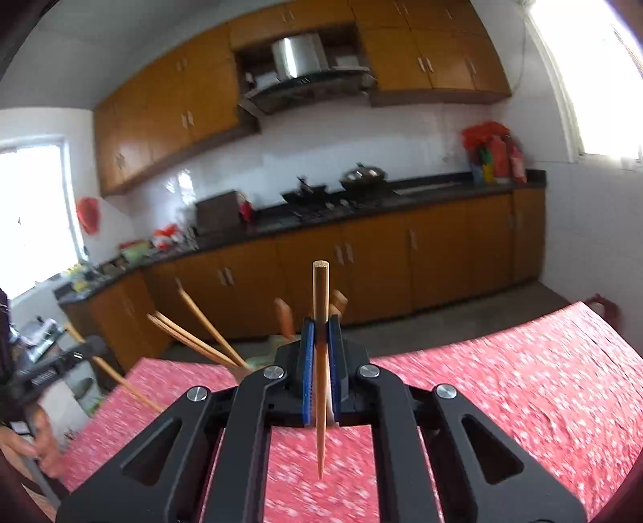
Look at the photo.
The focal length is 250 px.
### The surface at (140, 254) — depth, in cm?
~182.0 cm

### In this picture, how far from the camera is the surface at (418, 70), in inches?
~46.7 in

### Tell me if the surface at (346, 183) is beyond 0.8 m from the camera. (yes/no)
Yes

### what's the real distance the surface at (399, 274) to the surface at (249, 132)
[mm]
~1467 mm

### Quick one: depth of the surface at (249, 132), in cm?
~163.3 cm

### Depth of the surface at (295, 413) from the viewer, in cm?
~6.4 cm

